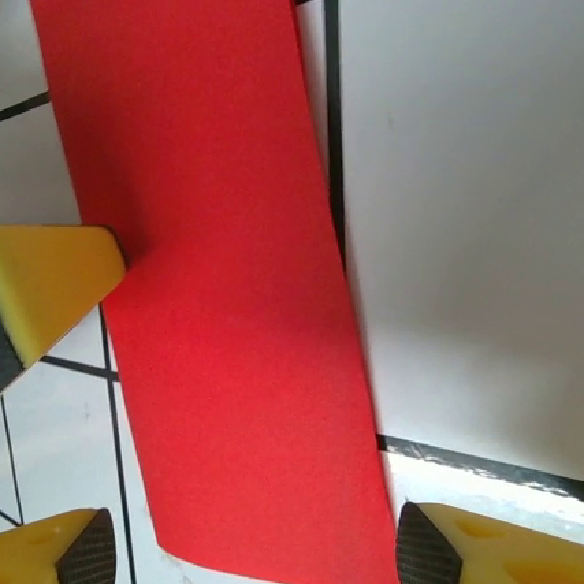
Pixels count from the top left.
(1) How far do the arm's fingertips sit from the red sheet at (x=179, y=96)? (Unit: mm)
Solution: About 111 mm.
